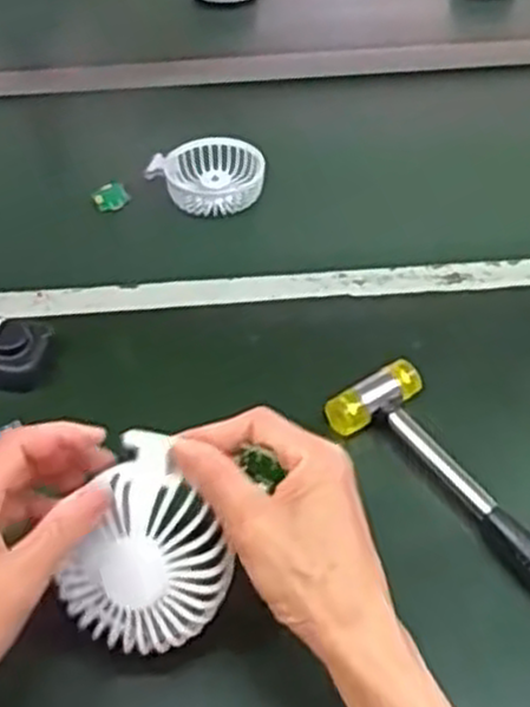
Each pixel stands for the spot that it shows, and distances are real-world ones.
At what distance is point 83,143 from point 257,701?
641mm

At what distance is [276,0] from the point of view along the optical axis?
1.075m

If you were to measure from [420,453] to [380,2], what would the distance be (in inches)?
28.96

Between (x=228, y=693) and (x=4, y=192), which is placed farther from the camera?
(x=4, y=192)

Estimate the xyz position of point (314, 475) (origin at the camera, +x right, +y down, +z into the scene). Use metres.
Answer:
(0.022, 0.052, 0.407)

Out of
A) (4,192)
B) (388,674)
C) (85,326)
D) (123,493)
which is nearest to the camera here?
(388,674)

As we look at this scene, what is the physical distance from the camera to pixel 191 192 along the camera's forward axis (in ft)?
2.441

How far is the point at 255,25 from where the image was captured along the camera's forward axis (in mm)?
1025

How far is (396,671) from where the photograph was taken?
38.5cm

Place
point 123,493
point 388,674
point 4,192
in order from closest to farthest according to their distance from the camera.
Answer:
1. point 388,674
2. point 123,493
3. point 4,192

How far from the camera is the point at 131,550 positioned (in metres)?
0.438

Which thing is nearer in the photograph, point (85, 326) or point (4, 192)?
point (85, 326)

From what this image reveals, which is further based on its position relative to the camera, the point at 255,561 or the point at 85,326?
the point at 85,326

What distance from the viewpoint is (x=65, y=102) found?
0.920 m

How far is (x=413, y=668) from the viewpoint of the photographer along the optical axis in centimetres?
38.6

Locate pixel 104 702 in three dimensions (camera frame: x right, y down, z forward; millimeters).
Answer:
(-79, 165, 449)

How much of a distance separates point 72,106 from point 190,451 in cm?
61.0

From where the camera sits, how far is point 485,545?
0.507 metres

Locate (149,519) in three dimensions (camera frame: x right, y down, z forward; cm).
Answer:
(-5.8, 7.8, 43.9)

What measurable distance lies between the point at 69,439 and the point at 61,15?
87.8cm

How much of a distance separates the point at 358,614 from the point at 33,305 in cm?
35.6

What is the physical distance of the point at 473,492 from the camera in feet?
1.702

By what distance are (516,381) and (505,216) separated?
0.280m
